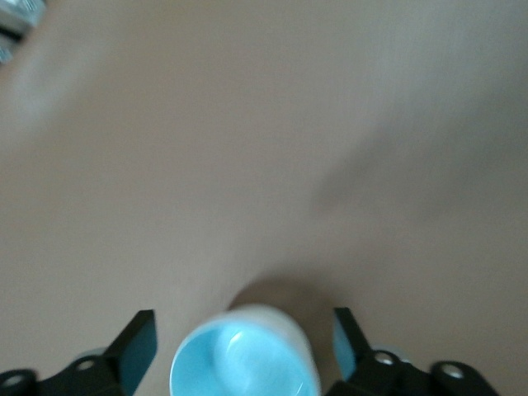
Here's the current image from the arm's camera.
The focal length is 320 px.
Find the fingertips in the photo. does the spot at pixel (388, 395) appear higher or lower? lower
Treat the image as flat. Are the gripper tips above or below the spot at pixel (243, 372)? above
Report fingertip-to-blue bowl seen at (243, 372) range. approximately 13.3 centimeters
